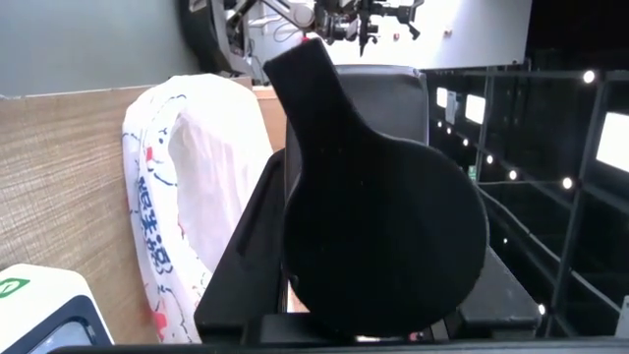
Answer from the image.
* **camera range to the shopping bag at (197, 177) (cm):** 44.6
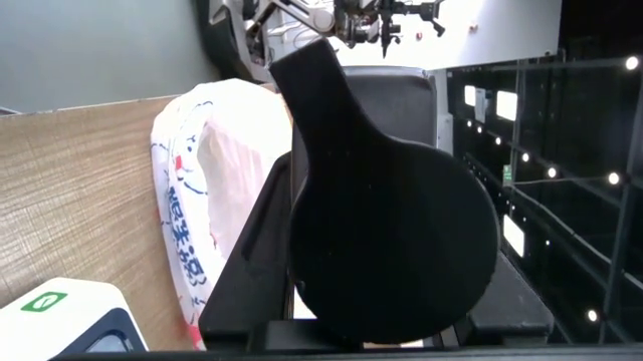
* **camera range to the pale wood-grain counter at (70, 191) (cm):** 22.7
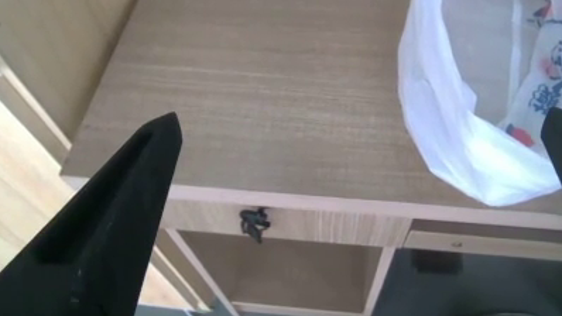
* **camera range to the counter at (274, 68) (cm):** 46.1
